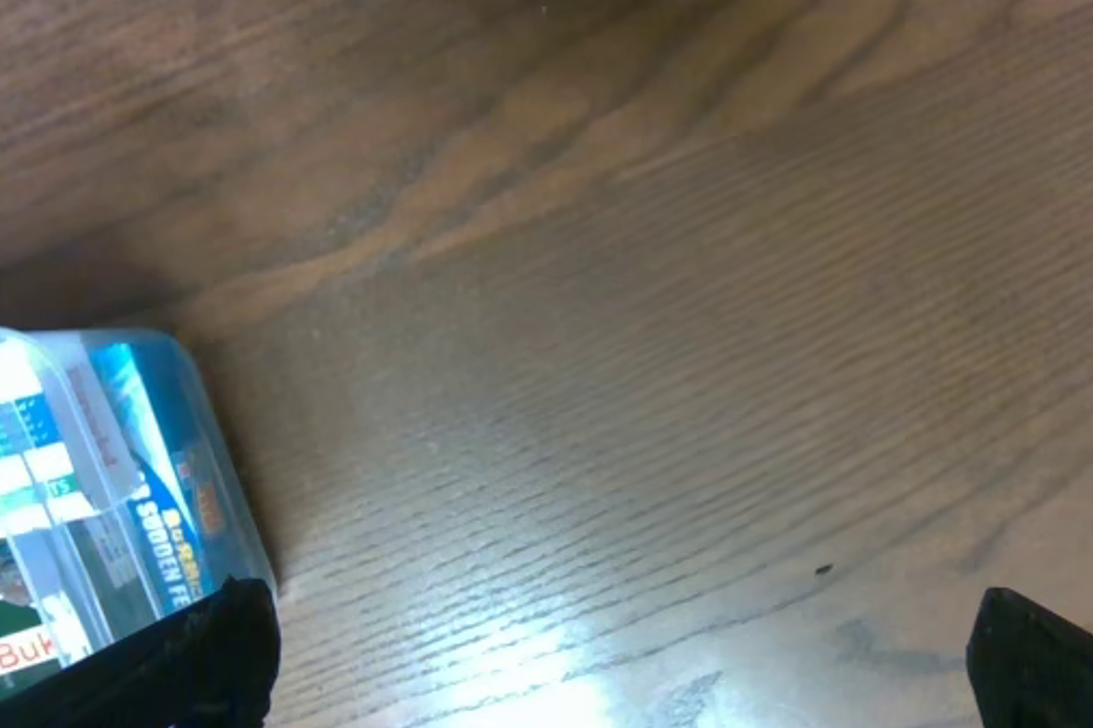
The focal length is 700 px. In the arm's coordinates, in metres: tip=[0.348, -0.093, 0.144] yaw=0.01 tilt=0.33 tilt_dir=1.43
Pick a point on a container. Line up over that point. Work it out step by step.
Container: at (93, 513)
Where the gripper would land: (601, 439)
Error right in the picture ≈ -0.142 m
Error up in the picture ≈ -0.011 m
Picture right, in the arm's axes = (cos(yaw), sin(yaw)) = (cos(0.01), sin(0.01)) = (1.000, 0.010)
Picture up, in the arm's axes = (-sin(yaw), cos(yaw)) = (-0.010, 1.000)
Move = error right × picture right + error up × picture up = -0.142 × (1.000, 0.010) + (-0.011) × (-0.010, 1.000) = (-0.142, -0.012) m
Goal = tip + move = (0.348, -0.093) + (-0.142, -0.012) = (0.206, -0.105) m
Distance to move = √((-0.142)² + (-0.012)²) = 0.143 m
Lined up already (within 0.02 m)? 0.143 ≥ 0.02, so no
